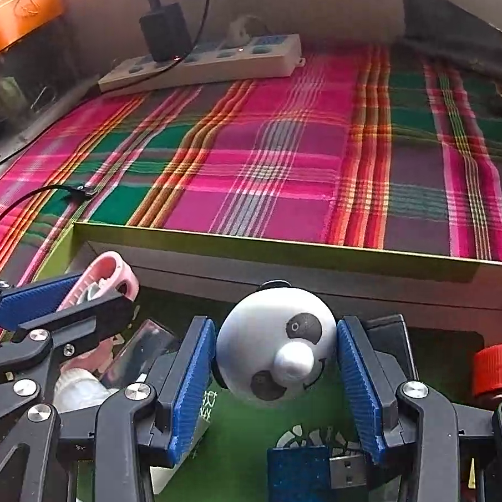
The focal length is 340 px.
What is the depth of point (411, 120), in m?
0.238
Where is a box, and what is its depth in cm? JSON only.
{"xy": [207, 269], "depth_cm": 15.9}
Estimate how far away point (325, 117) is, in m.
0.252
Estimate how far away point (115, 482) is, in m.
0.047
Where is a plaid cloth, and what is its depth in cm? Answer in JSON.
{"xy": [380, 146], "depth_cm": 22.0}
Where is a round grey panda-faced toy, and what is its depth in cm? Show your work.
Pixel: (275, 344)
Edges: (228, 315), (320, 374)
Apparent size = √((320 − 228)² + (374 − 315)²) = 109 px
True size ≈ 3.7 cm
Depth = focal length × true size ÷ apparent size = 340 × 3.7 ÷ 109 = 11.5 cm
